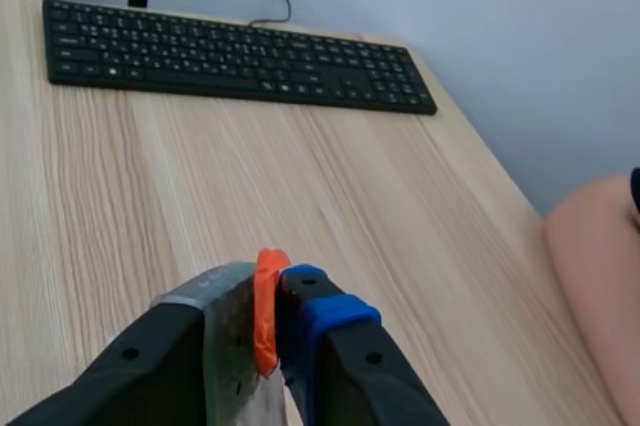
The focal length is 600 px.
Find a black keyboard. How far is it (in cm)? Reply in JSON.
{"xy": [98, 46], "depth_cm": 55.4}
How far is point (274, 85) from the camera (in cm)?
61.2
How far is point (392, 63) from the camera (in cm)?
71.1
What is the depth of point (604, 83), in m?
0.72
